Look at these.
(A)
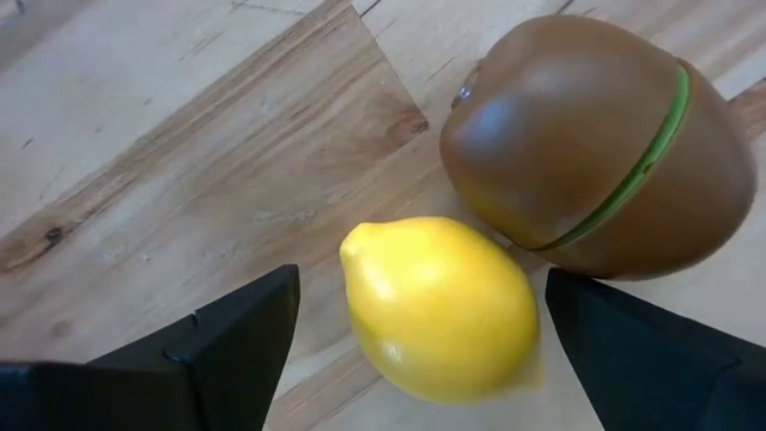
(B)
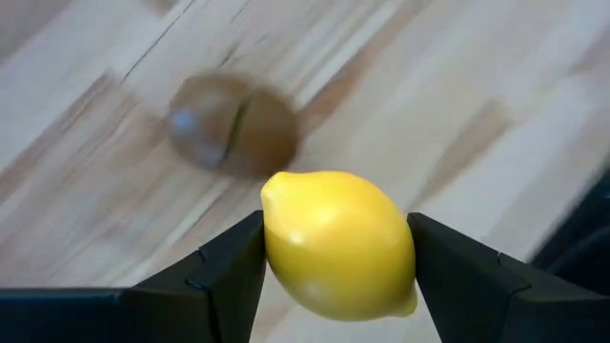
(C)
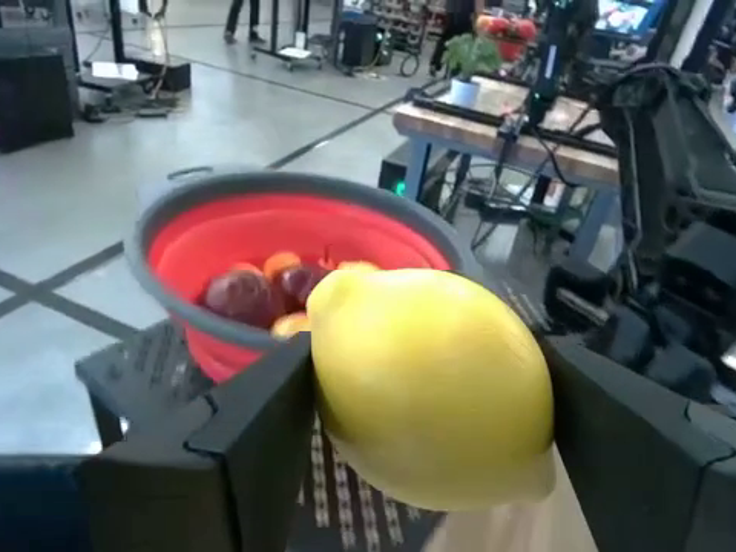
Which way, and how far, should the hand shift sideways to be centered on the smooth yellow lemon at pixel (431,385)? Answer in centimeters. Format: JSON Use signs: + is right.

{"right_cm": -0.3}

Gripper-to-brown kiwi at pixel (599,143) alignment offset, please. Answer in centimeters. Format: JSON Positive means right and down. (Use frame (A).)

{"right_cm": 3.0, "down_cm": -4.4}

